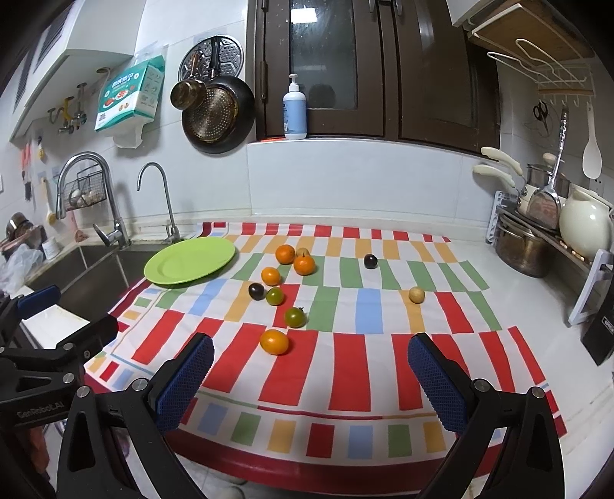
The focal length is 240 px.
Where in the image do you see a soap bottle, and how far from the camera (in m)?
[294,109], 0.508 m

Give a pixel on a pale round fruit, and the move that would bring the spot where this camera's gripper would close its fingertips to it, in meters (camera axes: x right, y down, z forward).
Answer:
(416, 294), offset (0.169, 0.013, 0.221)

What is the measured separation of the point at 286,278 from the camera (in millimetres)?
434

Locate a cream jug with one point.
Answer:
(585,225)

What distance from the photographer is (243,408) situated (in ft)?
0.684

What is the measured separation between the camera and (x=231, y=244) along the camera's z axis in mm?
530

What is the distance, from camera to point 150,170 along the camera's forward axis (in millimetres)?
611

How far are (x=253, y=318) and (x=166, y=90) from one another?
721 mm

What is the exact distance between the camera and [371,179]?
57.2 cm

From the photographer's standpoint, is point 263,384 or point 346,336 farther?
point 346,336

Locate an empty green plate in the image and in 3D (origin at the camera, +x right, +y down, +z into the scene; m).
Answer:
(190, 260), at (-0.276, -0.009, 0.495)

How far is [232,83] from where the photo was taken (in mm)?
444

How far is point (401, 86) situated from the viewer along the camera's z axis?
1.591ft

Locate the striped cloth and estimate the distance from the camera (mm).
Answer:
(345,353), 277 mm

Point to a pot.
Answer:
(522, 250)

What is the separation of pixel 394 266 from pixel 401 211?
216 millimetres

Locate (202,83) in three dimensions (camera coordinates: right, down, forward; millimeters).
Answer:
(-280, -466, 427)

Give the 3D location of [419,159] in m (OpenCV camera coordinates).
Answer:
(0.283, -0.273, 0.525)

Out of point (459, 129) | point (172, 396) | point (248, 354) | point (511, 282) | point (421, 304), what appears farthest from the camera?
point (459, 129)

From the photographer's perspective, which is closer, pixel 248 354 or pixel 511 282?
pixel 248 354

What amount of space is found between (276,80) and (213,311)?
2.037 feet

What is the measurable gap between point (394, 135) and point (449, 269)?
39.4 centimetres

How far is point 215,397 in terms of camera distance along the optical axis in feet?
0.709
